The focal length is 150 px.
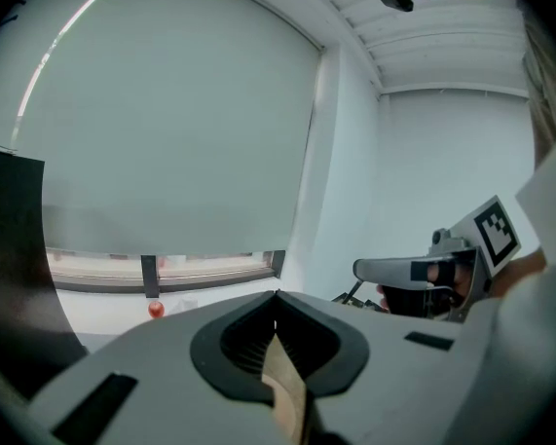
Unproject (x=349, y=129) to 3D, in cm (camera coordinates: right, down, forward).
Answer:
(56.7, -74.3, 98.9)

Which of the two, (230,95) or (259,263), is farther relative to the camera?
(259,263)

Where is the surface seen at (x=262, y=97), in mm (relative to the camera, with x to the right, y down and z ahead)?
(-92, -750, 724)

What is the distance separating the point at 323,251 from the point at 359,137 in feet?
3.503

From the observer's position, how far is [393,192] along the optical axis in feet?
4.666

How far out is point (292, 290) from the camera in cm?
109.7

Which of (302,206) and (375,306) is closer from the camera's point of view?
(302,206)

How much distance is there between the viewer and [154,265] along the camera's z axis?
0.613 meters

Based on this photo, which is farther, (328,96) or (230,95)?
(328,96)

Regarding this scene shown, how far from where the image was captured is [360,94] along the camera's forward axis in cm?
105.5

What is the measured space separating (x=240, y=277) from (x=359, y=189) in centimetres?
129.0

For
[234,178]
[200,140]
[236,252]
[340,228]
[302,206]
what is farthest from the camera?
[340,228]

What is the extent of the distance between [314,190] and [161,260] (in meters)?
1.135

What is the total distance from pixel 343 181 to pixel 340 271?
879 mm

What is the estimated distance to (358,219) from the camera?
4.568 feet

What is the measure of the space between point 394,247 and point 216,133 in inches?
76.51

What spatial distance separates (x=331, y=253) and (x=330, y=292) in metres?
0.512

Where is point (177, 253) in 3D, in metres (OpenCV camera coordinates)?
(-0.500, 0.157, 0.645)

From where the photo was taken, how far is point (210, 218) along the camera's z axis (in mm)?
723

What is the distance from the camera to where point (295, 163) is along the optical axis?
3.255ft

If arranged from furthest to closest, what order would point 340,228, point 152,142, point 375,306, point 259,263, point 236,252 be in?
point 375,306 > point 259,263 > point 340,228 > point 236,252 > point 152,142

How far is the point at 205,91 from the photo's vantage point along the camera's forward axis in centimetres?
53.8

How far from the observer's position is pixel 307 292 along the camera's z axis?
3.553ft
